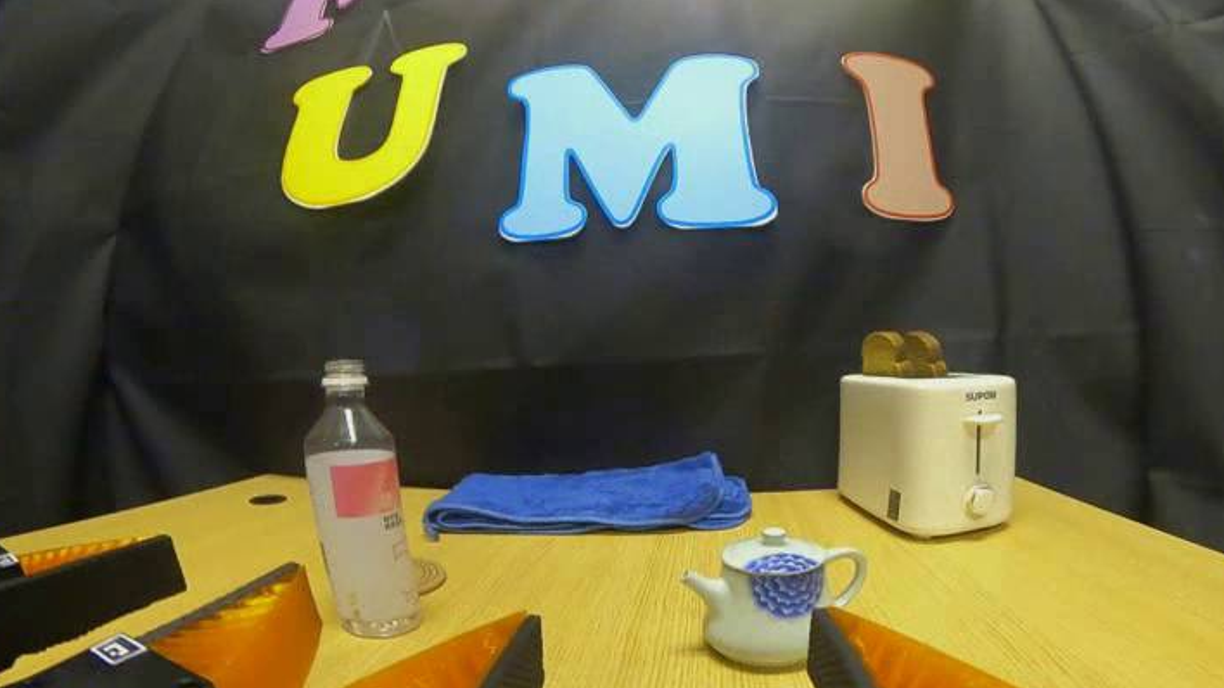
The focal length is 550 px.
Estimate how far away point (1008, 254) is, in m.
0.68
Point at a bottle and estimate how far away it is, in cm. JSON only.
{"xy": [350, 441], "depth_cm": 29.9}
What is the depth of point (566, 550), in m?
0.49
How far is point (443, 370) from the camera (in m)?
0.68
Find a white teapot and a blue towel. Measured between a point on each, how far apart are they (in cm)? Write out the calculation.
White teapot: pixel (765, 597), depth ≈ 27.5 cm
Blue towel: pixel (657, 496), depth ≈ 58.6 cm
Offset across the image ≈ 6.6 cm
Depth offset = 58.6 - 27.5 = 31.1 cm
Total distance = √(offset across the image² + depth offset²) = √(6.6² + 31.1²) = 31.8 cm
